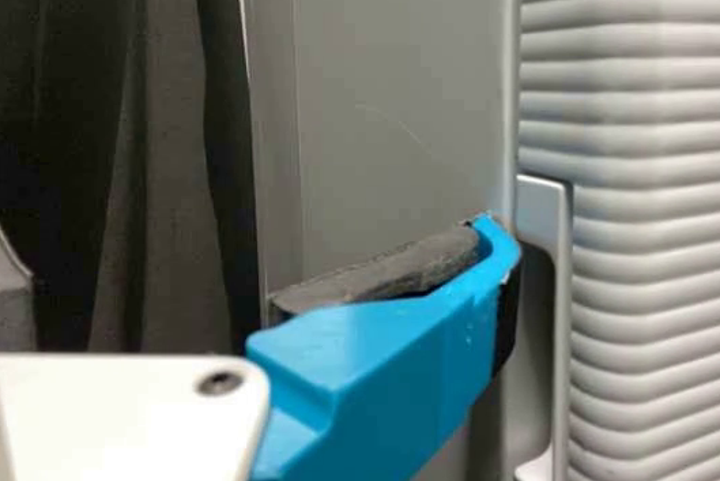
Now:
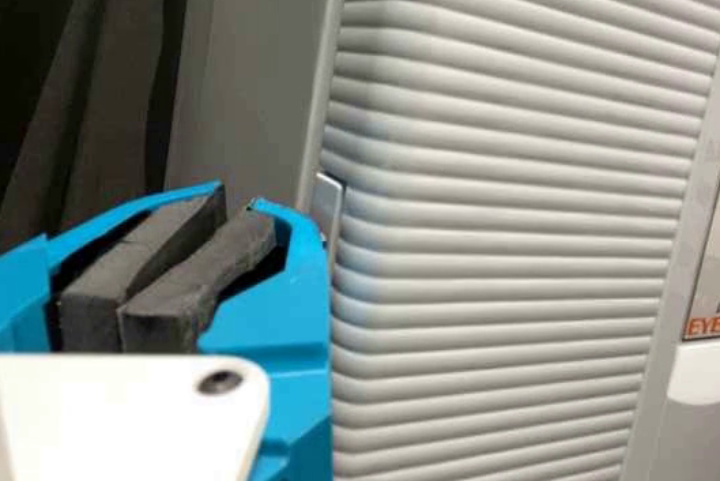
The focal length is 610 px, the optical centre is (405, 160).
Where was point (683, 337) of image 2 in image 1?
out of view
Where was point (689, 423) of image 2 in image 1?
out of view
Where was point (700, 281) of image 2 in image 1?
out of view
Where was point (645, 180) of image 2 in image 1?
out of view
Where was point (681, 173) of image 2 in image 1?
out of view
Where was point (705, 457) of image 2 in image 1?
out of view
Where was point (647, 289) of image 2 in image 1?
out of view
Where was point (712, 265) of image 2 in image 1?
out of view
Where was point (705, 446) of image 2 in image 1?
out of view
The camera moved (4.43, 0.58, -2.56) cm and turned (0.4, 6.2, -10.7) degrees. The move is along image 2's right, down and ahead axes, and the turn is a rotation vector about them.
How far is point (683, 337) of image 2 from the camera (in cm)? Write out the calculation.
Match in image 1: out of view, so can't triangulate
Depth ≈ 22.9 cm
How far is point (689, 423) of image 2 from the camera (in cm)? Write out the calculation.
Match in image 1: out of view, so can't triangulate
Depth ≈ 23.7 cm
